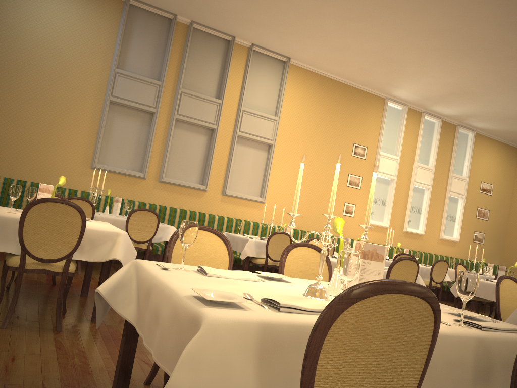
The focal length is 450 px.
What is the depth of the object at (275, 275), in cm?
233.1
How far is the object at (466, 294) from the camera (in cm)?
188.7
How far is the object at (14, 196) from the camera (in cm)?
364.4
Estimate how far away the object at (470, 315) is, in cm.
219.3
